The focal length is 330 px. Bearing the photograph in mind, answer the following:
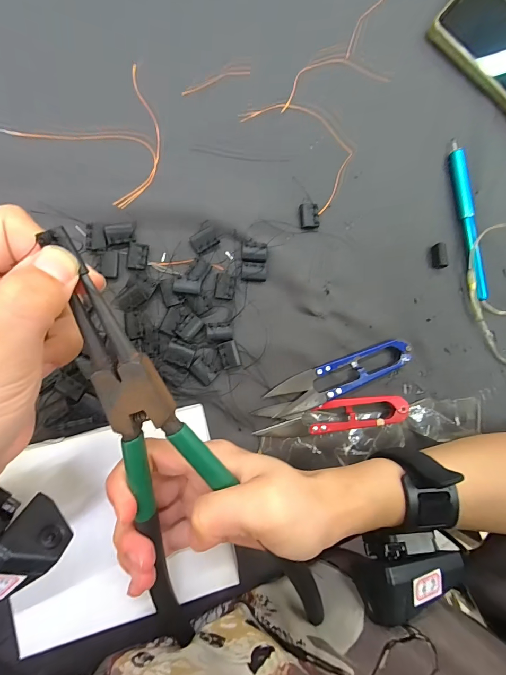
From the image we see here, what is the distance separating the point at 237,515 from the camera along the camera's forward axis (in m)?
0.14

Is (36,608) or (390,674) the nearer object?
(390,674)

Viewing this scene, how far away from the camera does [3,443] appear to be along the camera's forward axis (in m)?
0.12

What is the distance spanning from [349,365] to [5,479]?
0.24 meters

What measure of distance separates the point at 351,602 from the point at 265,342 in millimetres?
178

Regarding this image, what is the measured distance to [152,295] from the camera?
0.24m

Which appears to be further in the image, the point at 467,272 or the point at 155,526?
the point at 467,272

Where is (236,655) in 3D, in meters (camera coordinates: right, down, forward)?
(-0.009, 0.178, 0.183)

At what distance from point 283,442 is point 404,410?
96 millimetres

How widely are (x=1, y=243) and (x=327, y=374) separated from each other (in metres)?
0.21

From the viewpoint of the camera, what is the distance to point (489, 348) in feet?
0.89

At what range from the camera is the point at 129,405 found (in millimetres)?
144

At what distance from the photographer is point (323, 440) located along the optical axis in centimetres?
25.0

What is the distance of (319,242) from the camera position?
26.2 centimetres

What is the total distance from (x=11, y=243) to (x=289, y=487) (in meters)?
0.16

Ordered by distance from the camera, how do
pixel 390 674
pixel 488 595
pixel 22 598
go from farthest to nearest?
1. pixel 488 595
2. pixel 22 598
3. pixel 390 674

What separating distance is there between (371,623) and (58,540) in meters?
0.18

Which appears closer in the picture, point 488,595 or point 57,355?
point 57,355

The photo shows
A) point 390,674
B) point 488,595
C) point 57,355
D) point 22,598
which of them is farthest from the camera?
point 488,595

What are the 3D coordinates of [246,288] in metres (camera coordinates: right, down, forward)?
(-0.005, -0.038, 0.253)

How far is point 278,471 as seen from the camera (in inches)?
6.36

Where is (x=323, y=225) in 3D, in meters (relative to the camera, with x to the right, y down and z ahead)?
(0.057, -0.091, 0.264)

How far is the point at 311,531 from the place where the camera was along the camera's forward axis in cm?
15.7
